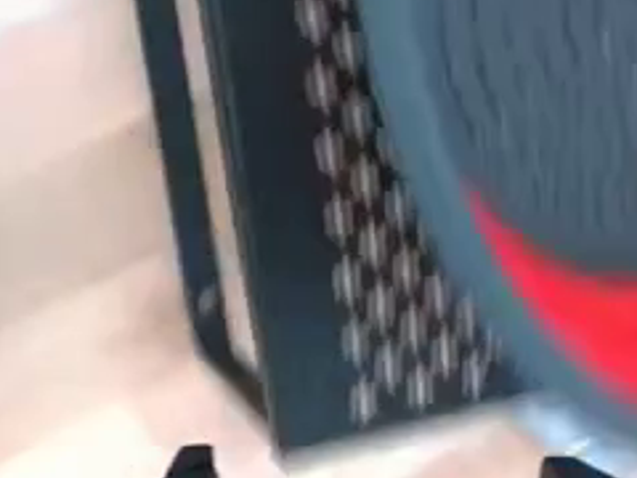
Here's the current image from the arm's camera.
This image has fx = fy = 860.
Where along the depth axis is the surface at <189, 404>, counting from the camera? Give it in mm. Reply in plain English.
The camera sees the surface at <189, 404> at a depth of 344 millimetres.
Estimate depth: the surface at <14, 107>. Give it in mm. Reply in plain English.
Along the camera's viewing axis, the surface at <14, 107> is 318 millimetres out.
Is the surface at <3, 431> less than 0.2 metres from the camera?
No.
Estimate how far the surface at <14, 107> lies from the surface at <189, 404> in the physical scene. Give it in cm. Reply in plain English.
Measured in 3D, the distance from the surface at <189, 404> to the surface at <14, 107> is 13.2 centimetres.
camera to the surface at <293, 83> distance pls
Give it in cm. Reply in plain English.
The camera is separated from the surface at <293, 83> by 20.8 centimetres.
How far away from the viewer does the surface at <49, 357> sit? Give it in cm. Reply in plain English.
The distance from the camera to the surface at <49, 357> is 32.6 centimetres.
